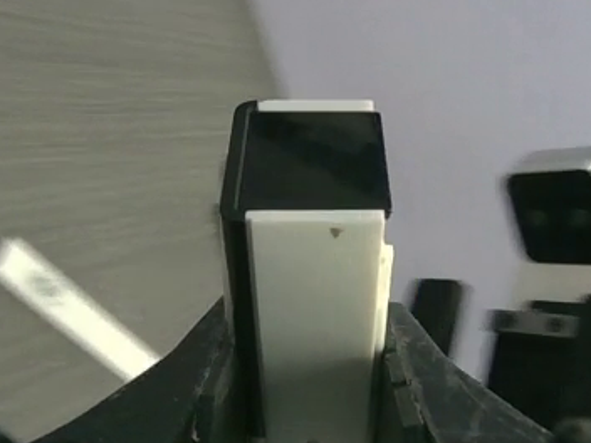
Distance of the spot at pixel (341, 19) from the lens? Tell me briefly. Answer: Close to 85.6 cm.
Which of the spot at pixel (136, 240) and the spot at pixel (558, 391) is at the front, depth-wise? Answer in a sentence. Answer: I'd say the spot at pixel (558, 391).
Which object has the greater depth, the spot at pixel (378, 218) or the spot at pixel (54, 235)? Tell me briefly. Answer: The spot at pixel (54, 235), I'd say.
